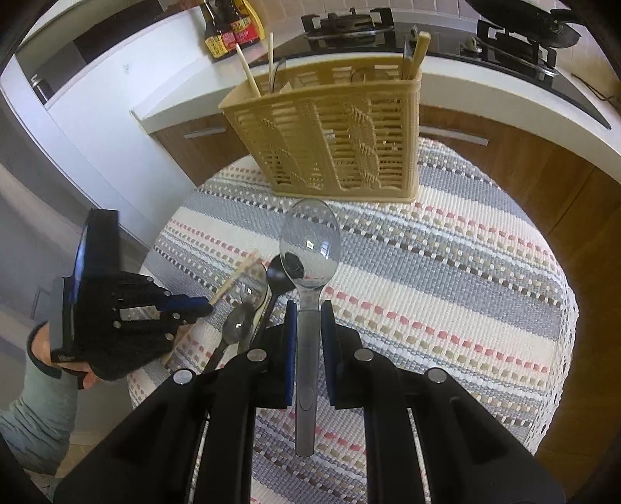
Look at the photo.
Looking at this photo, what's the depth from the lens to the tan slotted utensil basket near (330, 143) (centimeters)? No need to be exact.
Approx. 20 centimeters.
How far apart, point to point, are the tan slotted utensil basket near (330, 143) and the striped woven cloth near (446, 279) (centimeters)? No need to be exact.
Approx. 17 centimeters.
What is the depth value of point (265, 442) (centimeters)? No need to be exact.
Approx. 18 centimeters.
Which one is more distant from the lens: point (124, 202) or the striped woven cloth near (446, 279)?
Point (124, 202).
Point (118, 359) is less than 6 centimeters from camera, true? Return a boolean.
False
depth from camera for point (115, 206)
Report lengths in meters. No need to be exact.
Approx. 0.47 meters.
